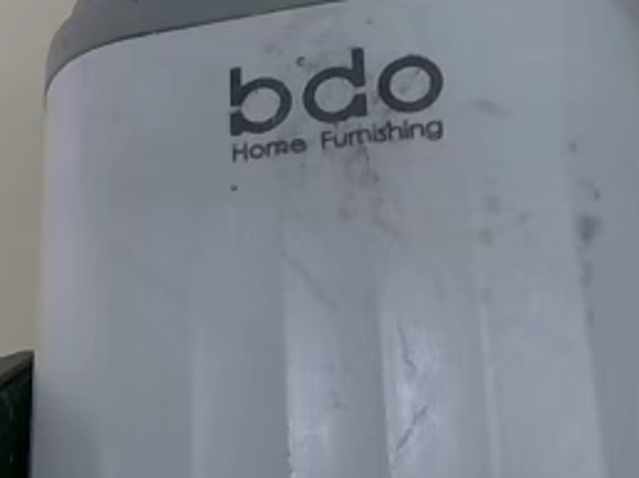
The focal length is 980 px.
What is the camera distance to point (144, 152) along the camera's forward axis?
0.299 feet

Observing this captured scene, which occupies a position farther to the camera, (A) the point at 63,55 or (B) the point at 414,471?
(A) the point at 63,55

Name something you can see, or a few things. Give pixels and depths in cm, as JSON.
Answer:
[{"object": "soap case", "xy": [387, 402], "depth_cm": 7.5}]

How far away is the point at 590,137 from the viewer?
0.280 feet

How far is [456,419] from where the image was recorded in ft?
0.243

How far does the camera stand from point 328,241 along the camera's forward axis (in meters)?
0.083

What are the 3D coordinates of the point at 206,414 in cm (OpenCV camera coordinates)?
(-0.9, 1.4, 7.7)

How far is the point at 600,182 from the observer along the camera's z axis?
0.083m

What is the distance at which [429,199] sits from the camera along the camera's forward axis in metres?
0.083

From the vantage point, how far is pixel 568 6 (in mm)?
91

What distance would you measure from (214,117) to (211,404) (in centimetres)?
2.8

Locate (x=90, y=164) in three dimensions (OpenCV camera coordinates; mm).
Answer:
(-22, -7, 93)

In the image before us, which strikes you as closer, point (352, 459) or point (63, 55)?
point (352, 459)

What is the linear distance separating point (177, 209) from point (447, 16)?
0.030 m

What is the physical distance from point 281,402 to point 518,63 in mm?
37

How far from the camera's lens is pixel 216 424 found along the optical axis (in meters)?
0.076
